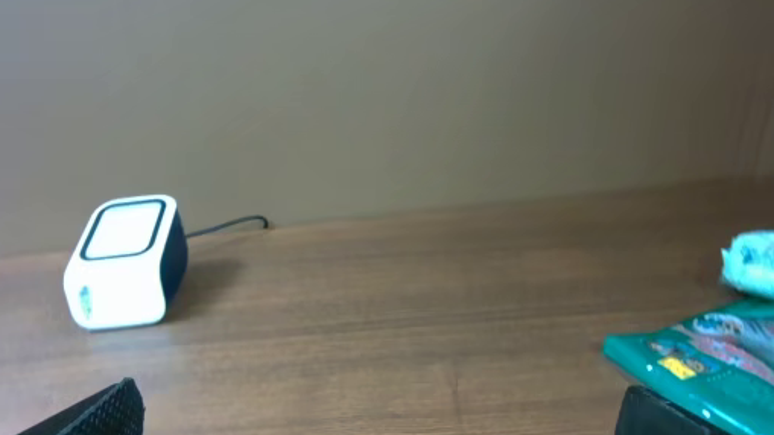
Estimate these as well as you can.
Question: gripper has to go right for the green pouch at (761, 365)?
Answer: Yes.

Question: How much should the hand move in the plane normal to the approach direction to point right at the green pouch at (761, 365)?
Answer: Right by 254mm, then down by 149mm.

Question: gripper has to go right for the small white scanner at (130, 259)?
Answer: No.

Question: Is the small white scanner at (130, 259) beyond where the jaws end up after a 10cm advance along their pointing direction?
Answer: Yes.

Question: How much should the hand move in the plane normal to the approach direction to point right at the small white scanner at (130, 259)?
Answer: Left by 234mm, then down by 144mm.

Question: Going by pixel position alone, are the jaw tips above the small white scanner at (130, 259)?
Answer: No.

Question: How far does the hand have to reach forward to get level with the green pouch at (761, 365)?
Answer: Approximately 189mm.

